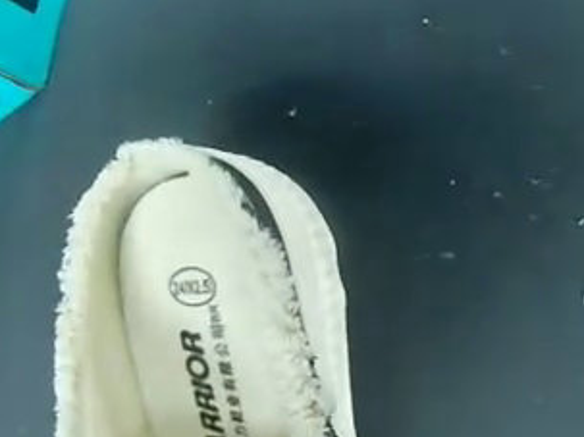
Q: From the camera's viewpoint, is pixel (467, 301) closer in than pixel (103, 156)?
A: yes
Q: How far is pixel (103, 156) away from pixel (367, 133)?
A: 127 millimetres
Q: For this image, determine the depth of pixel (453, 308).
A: 136 millimetres
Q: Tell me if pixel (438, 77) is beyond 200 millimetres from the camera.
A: no
